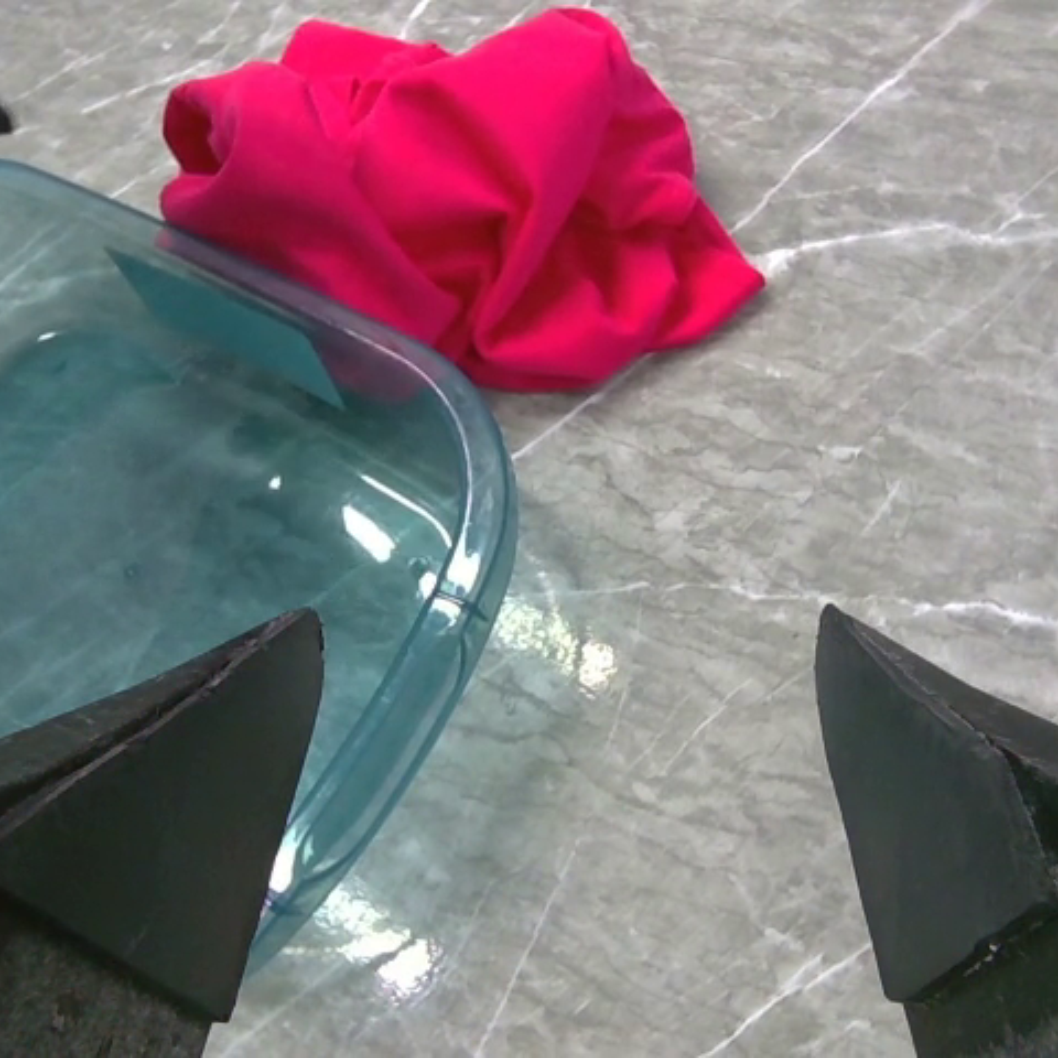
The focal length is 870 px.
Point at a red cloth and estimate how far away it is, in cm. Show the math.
Pixel: (497, 199)
Edges: (166, 219), (697, 192)
Span in the image = √((697 - 166)² + (219 - 192)²) = 532 px
True span ≈ 21.8 cm
Depth = focal length × true span / span in the image = 870 × 21.8 / 532 = 35.7 cm
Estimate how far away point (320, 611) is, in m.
0.368
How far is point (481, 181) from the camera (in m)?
0.342
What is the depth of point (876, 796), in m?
0.116
